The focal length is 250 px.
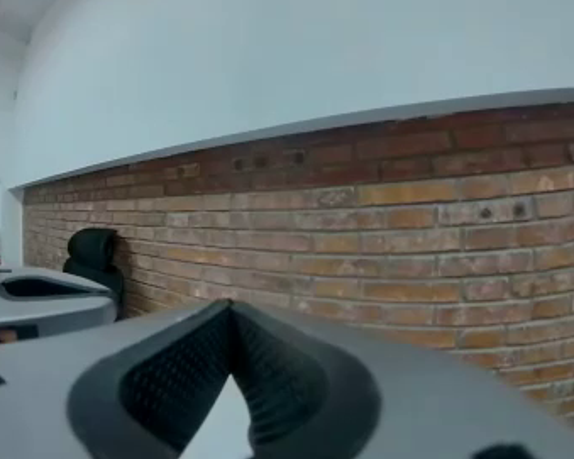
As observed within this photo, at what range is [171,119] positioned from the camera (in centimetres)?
64.5

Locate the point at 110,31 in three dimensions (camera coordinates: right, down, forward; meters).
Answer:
(-0.774, -0.872, 0.756)

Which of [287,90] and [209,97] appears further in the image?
[209,97]

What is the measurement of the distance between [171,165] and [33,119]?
4.580 feet

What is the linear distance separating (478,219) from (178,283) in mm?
891

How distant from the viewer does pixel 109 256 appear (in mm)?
939

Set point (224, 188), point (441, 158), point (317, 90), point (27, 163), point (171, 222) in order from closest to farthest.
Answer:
point (317, 90) < point (441, 158) < point (224, 188) < point (171, 222) < point (27, 163)

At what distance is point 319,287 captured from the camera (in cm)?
68.1

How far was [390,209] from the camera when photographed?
608 mm

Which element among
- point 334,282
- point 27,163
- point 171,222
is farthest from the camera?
point 27,163

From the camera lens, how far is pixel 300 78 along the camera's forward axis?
20.18 inches

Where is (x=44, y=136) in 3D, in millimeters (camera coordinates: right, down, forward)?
(-1384, -484, 1008)

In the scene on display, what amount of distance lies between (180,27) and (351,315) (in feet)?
3.271

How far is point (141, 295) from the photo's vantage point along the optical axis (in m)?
0.924

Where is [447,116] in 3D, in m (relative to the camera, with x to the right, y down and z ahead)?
(0.394, -0.251, 0.536)

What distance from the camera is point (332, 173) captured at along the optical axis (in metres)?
0.648

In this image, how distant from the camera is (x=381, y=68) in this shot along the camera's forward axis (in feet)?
1.493

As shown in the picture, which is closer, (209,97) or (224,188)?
(209,97)

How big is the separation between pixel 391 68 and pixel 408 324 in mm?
575

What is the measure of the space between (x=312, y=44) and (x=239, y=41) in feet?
0.683

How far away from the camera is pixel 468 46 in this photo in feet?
1.279

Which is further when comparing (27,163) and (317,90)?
(27,163)

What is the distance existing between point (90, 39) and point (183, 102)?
912 mm
